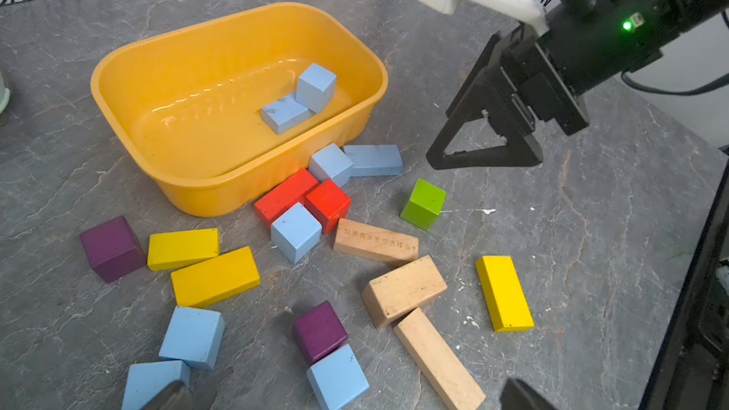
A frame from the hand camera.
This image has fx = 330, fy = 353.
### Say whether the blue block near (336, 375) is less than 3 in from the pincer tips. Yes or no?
no

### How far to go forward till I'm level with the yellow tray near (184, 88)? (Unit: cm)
Close to 29.3 cm.

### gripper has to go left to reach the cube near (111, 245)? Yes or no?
yes

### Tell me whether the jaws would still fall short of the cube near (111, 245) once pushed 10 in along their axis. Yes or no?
no

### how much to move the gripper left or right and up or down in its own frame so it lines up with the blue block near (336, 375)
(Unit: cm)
The in-plane displacement from the gripper axis to the blue block near (336, 375) amounts to 0.6 cm to the left and 10.9 cm down.

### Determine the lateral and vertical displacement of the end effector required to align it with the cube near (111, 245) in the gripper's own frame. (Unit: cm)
To line the gripper up with the cube near (111, 245) in its own frame, it should move 16.6 cm to the left and 4.7 cm down.

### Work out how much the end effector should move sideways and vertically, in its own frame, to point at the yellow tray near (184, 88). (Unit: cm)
You'd move 16.6 cm to the left and 2.7 cm up.

